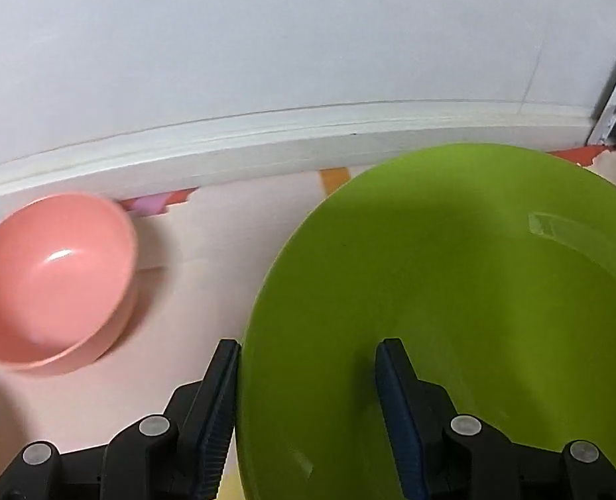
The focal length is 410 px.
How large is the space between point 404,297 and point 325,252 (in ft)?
0.112

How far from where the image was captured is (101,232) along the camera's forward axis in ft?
0.783

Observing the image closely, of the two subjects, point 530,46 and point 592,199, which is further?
point 530,46

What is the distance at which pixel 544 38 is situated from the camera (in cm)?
30.0

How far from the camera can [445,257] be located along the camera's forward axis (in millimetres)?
157

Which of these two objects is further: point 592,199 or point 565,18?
point 565,18

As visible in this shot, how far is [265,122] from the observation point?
0.302 meters

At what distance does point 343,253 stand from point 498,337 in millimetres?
71

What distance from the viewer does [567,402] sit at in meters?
0.129

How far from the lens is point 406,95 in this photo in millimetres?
321

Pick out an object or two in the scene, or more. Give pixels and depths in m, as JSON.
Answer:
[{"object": "pink bowl", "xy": [48, 279], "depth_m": 0.241}]

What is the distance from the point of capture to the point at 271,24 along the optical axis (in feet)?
0.802

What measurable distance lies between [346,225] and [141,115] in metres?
0.202

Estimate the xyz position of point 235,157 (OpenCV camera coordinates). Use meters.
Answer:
(-0.056, -0.071, 0.302)

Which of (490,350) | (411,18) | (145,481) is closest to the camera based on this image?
(145,481)

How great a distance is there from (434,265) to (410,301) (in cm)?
2.0

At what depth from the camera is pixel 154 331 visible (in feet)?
0.787

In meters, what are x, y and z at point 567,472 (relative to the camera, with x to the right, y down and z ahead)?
(0.052, 0.045, 0.061)
